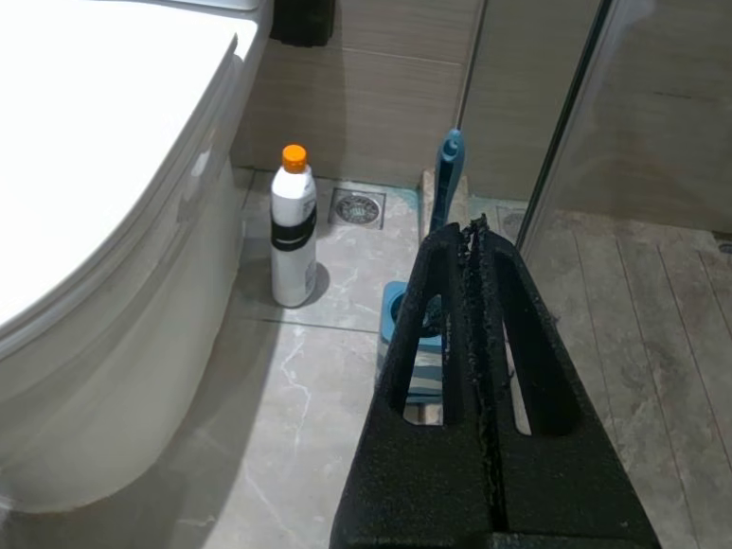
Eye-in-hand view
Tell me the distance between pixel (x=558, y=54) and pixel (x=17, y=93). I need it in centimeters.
67.2 cm
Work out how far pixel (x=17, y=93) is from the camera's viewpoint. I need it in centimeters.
54.9 cm
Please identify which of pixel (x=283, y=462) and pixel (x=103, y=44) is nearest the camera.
Pixel (x=103, y=44)
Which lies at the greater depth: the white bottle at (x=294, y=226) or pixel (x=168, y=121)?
The white bottle at (x=294, y=226)
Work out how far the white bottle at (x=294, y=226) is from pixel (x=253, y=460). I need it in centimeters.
28.7 cm
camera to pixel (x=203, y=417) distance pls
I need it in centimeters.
77.0 cm
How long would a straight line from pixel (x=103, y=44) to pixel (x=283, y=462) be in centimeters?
49.9 cm
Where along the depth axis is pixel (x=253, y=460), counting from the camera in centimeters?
73.9 cm
